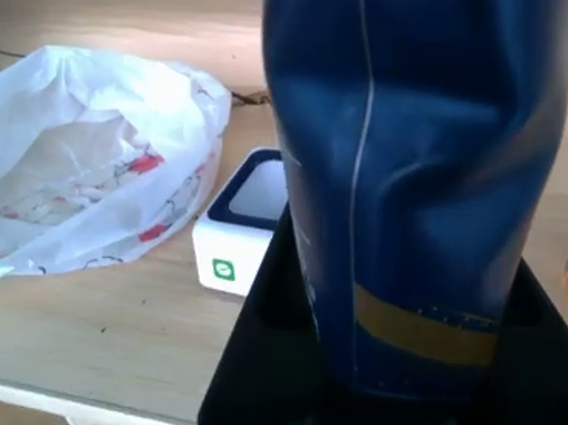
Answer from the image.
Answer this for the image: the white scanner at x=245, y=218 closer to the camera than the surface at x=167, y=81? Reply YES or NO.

YES

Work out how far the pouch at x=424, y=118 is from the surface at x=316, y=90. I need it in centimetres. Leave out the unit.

1.1

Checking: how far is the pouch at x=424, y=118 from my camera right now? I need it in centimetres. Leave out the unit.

4.7

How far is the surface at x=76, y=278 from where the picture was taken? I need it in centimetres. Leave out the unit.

44.4

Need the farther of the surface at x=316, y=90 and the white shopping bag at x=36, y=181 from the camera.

white shopping bag at x=36, y=181

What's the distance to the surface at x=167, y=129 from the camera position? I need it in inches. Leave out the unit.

23.1

